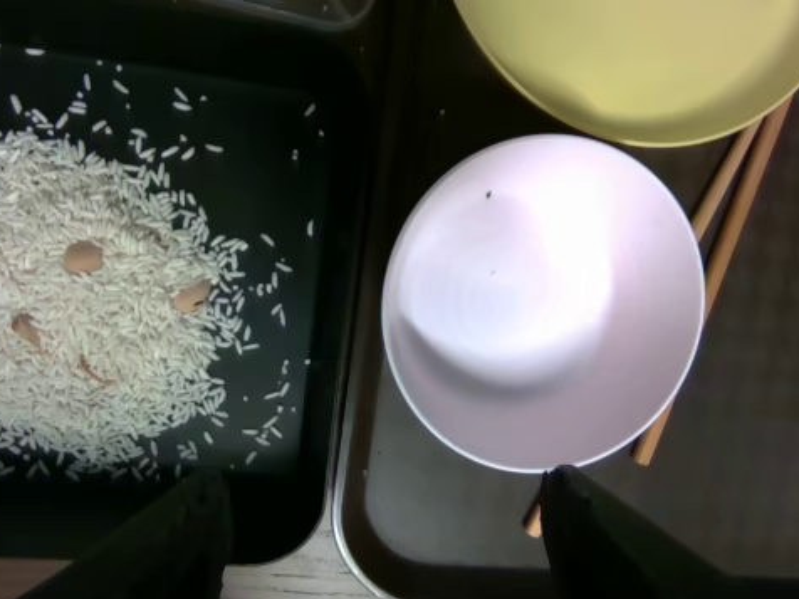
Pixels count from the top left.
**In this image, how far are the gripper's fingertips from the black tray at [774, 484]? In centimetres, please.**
26

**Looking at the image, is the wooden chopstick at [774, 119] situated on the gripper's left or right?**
right

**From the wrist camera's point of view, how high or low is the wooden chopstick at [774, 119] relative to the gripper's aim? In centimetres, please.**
up: 4

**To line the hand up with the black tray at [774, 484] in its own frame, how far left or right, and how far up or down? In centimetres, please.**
right: 19; down: 12

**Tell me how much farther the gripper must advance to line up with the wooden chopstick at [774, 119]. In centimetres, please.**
18

